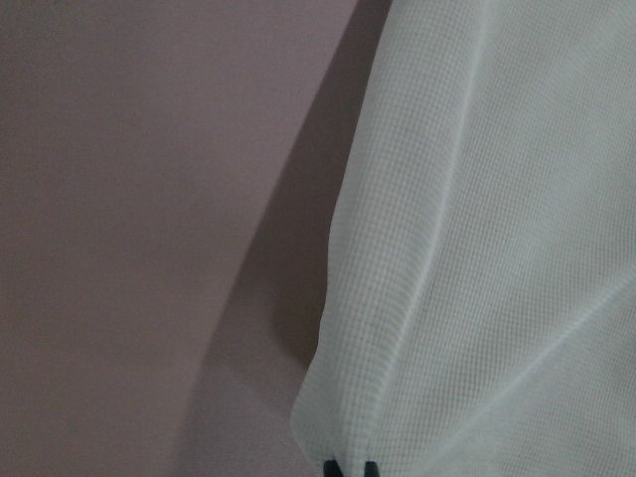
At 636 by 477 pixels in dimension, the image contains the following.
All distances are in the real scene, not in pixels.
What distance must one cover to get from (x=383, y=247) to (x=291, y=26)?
108 millimetres

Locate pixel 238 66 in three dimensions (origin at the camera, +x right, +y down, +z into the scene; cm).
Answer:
(-3.4, -7.4, 19.6)

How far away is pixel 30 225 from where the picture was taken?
17.9 cm

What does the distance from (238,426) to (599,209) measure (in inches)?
7.89

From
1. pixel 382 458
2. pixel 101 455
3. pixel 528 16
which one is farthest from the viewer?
pixel 528 16

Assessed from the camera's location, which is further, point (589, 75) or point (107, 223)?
point (589, 75)

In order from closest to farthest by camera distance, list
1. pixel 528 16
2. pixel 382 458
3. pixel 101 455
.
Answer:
pixel 382 458
pixel 101 455
pixel 528 16

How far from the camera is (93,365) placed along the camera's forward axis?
184 mm

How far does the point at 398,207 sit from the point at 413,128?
33mm

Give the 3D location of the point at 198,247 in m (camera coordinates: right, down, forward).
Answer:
(-0.050, 0.003, 0.192)

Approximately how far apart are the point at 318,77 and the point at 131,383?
15.1 cm

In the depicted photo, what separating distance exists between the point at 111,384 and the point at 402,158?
0.146m

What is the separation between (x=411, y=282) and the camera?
16.7 centimetres

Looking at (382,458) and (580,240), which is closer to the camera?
(382,458)

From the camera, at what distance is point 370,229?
0.166 m

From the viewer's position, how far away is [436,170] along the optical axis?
0.180 metres

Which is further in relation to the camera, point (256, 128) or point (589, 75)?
point (589, 75)

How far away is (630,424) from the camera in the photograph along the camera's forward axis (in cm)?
22.6

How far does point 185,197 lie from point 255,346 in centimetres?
6.9

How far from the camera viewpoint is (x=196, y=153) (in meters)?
0.192

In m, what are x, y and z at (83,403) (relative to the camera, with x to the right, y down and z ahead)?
(-0.093, 0.065, 0.183)

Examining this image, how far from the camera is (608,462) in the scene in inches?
8.67

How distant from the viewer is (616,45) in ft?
0.766
